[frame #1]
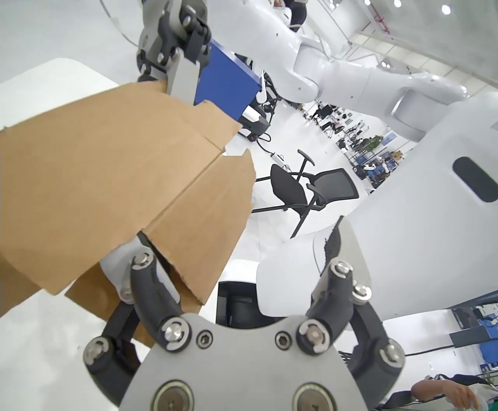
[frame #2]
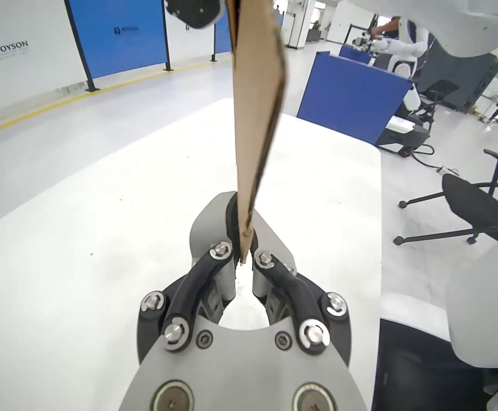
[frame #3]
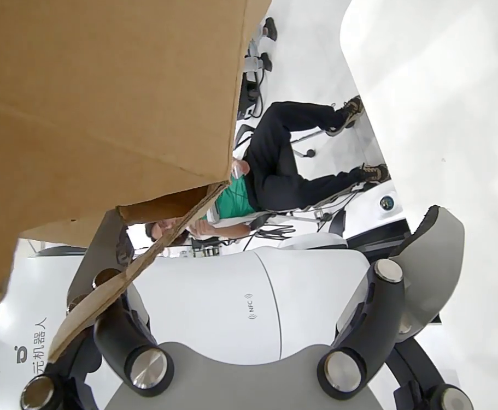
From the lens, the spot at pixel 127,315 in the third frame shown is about 8 cm away.
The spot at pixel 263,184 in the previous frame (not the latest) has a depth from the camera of 41 cm.
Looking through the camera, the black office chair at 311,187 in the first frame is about 134 cm away.
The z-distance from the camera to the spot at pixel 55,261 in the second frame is 25 cm.
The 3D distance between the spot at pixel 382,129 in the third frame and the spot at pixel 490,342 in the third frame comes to 32 cm.
